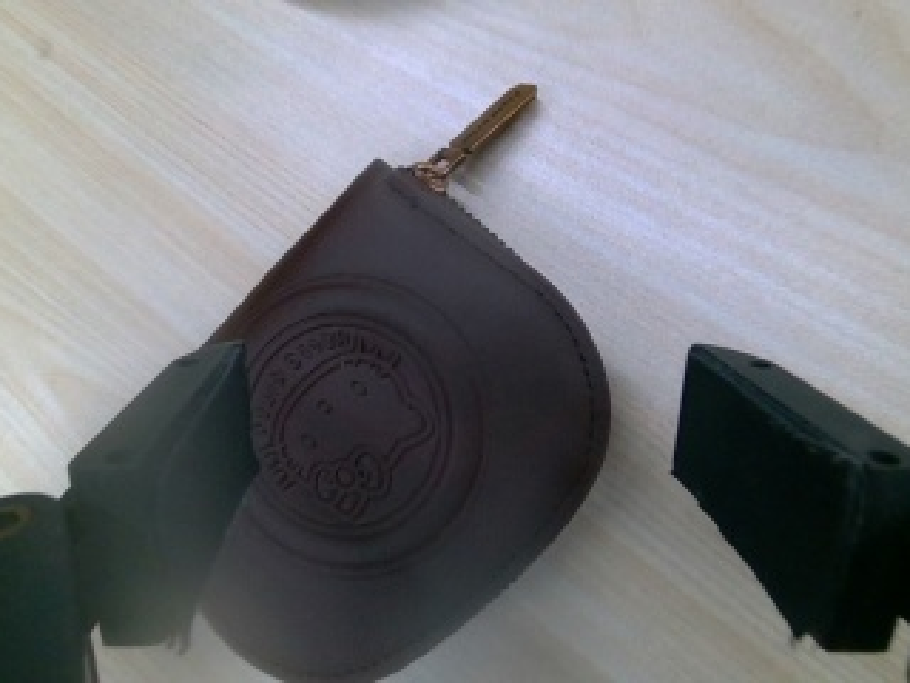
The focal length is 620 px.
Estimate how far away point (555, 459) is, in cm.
12.2
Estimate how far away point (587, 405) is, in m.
0.12
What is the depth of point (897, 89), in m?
0.13
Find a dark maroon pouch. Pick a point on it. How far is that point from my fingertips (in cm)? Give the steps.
Where the fingertips would meet: pixel (457, 377), depth ≈ 11.2 cm
Dark maroon pouch: pixel (433, 396), depth ≈ 12.7 cm
Ahead = object depth - fingertip depth = 12.7 - 11.2 = 1.5 cm
Right of the fingertips ≈ -0.4 cm
Down from the fingertips ≈ 0.5 cm
Straight-line distance = √(ahead² + right² + down²) = √(1.5² + (-0.4)² + 0.5²) = 1.6 cm
